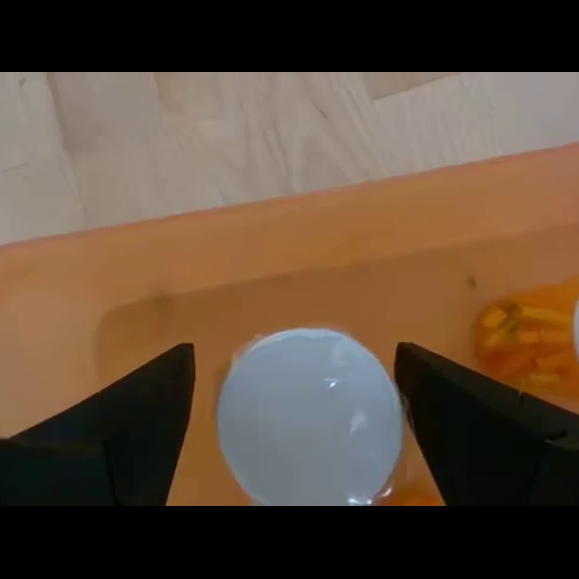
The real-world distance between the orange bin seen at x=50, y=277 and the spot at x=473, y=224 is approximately 18cm.
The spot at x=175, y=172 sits 17cm from the camera.
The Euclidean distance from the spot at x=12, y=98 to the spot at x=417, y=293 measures 21cm.
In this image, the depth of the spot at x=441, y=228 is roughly 17cm.
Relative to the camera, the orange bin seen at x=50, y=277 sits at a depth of 16cm.
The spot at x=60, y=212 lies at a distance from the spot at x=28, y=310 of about 5cm.
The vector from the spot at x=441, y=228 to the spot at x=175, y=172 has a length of 12cm.
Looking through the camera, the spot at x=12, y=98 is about 17cm away.
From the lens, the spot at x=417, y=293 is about 17cm away.
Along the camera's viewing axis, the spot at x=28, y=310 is 16cm out.
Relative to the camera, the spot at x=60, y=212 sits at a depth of 17cm.
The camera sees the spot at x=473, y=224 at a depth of 17cm.
